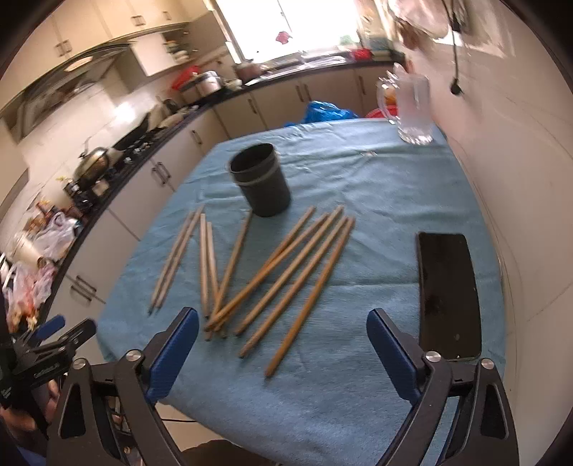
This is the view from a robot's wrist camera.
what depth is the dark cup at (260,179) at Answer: About 30.8 centimeters from the camera.
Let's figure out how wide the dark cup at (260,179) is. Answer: That'd be about 7.1 centimeters.
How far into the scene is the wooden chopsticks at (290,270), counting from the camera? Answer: The depth is 28.6 centimeters.
